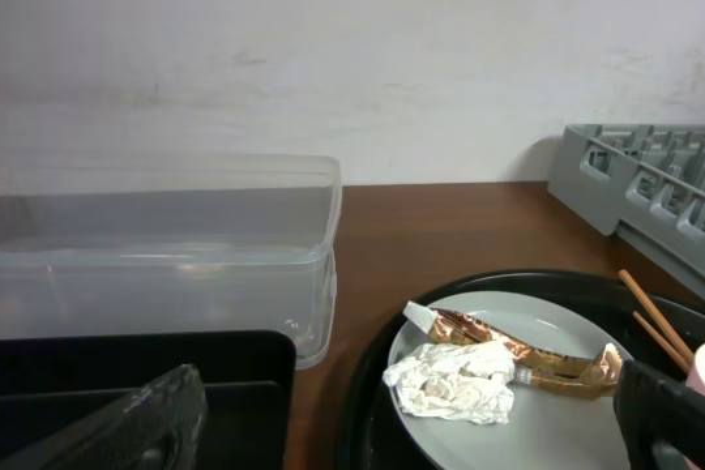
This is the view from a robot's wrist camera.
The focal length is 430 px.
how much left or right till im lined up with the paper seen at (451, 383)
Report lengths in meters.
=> right 0.025 m
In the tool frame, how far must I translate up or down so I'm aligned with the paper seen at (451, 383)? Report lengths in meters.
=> down 0.136 m
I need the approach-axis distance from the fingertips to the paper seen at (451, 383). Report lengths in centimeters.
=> 13.6 cm
